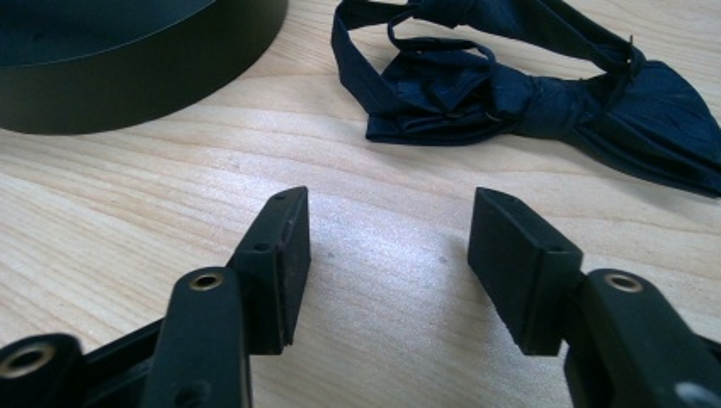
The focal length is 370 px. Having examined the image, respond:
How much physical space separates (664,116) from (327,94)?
11.4 cm

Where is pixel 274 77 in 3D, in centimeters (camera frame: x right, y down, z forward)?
(-3.4, -5.0, 14.7)

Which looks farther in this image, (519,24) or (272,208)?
(519,24)

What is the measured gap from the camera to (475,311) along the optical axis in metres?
0.10

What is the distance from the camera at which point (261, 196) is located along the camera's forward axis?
12.0 cm

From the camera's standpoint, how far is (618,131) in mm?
116

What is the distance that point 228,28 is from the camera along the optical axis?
0.423 feet

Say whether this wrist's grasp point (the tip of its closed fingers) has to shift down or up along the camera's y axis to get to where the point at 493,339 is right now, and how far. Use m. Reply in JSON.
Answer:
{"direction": "down", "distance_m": 0.030}

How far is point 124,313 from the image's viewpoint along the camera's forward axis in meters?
0.10

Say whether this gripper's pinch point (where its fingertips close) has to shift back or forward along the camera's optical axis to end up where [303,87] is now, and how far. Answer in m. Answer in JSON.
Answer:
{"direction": "forward", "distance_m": 0.032}

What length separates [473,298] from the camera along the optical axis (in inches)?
4.09

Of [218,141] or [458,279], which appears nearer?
[458,279]

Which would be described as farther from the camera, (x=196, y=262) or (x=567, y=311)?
(x=196, y=262)

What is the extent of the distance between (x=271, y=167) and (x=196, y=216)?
0.094 ft

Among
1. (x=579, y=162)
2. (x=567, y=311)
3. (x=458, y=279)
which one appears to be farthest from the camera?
(x=579, y=162)

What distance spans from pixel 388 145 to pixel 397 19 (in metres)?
0.05

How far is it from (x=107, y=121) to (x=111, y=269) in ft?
0.18

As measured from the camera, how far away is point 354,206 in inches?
4.65

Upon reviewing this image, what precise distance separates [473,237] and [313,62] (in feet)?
0.32

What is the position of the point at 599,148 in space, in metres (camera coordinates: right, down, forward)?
(0.080, -0.018, 0.122)

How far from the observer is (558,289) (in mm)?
67

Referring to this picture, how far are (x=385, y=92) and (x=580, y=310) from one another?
0.268 feet

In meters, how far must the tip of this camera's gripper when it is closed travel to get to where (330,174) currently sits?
0.03

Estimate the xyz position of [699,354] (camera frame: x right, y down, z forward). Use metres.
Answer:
(0.044, 0.019, 0.048)

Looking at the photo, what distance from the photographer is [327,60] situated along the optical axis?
15.2 centimetres

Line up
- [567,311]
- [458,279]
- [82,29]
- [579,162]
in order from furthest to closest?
[82,29], [579,162], [458,279], [567,311]

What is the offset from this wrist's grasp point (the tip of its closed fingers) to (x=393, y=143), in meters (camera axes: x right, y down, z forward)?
(0.003, -0.028, 0.017)
